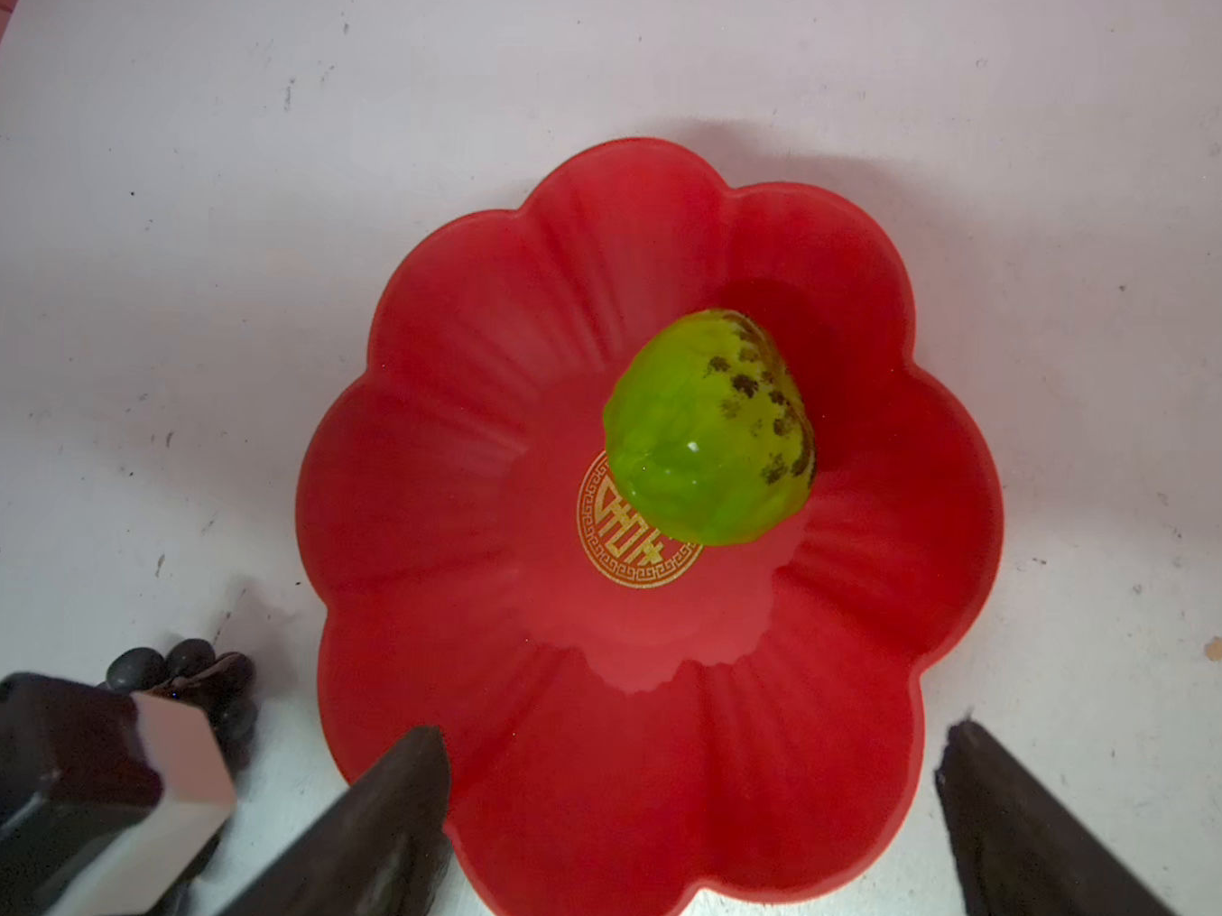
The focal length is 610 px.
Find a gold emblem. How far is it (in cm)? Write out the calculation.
Position in the image: (629, 551)
Edges: (579, 490), (672, 581)
Size in the image = √((672 − 579)² + (581 − 490)²) = 130 px
Actual size ≈ 5.5 cm
Depth = focal length × actual size ÷ size in the image = 610 × 5.5 ÷ 130 = 25.8 cm
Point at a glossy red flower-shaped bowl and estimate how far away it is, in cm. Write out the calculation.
Position in the image: (671, 698)
Edges: (317, 431), (934, 660)
Size in the image = √((934 − 317)² + (660 − 431)²) = 658 px
Actual size ≈ 24.1 cm
Depth = focal length × actual size ÷ size in the image = 610 × 24.1 ÷ 658 = 22.3 cm
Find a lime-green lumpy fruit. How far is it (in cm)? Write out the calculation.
Position in the image: (713, 461)
Edges: (657, 335), (755, 538)
Size in the image = √((755 − 657)² + (538 − 335)²) = 225 px
Actual size ≈ 7.0 cm
Depth = focal length × actual size ÷ size in the image = 610 × 7.0 ÷ 225 = 19.0 cm
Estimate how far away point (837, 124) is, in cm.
27.0
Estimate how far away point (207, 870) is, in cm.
27.9
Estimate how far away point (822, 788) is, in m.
0.19
